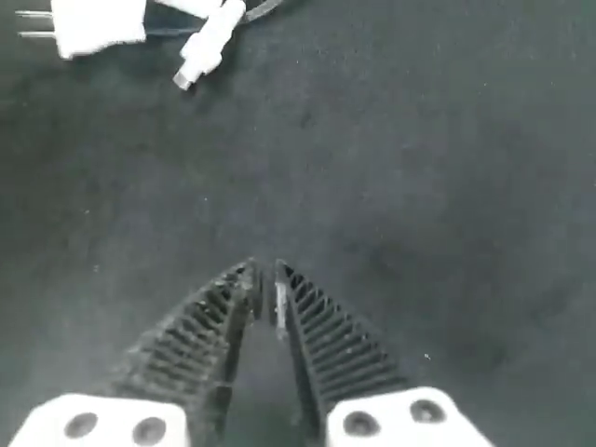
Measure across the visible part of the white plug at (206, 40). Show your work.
Physical span ≈ 1.4 cm
Opposite edges: (196, 33), (221, 51)
Apparent span = √((221 − 196)² + (51 − 33)²) = 31 px
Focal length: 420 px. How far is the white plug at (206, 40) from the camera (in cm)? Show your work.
Distance = focal length × physical span ÷ apparent span = 420 × 1.4 ÷ 31 = 19.0 cm
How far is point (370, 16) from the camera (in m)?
0.237
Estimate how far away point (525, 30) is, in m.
0.258
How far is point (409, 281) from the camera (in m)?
0.239
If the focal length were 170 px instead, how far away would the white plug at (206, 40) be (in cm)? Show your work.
Distance = focal length × physical span ÷ apparent span = 170 × 1.4 ÷ 31 = 7.7 cm
